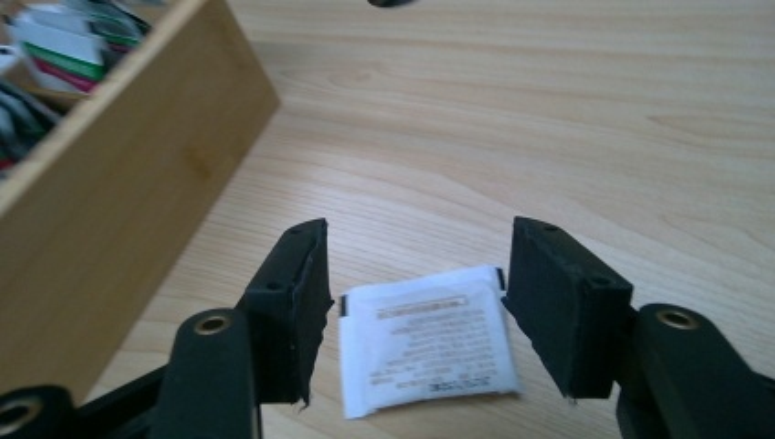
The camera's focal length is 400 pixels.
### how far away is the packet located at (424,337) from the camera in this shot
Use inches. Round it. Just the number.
6

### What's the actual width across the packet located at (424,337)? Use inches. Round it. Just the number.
2

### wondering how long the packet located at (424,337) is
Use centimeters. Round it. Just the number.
7

